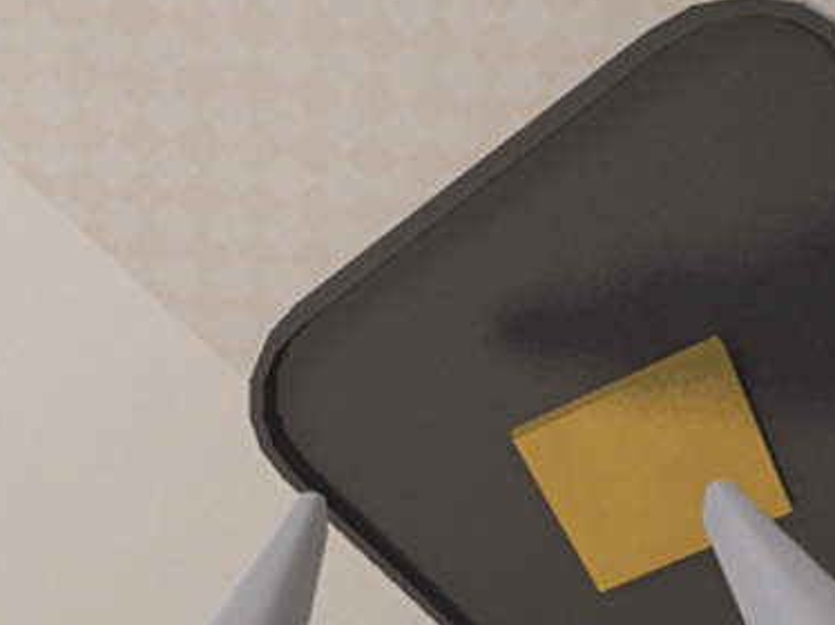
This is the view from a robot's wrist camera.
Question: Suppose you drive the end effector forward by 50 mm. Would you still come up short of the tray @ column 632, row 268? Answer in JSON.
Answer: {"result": true}

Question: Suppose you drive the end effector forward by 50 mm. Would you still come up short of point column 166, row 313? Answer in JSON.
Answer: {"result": true}

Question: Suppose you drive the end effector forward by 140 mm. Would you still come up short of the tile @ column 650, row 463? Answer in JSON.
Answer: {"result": false}

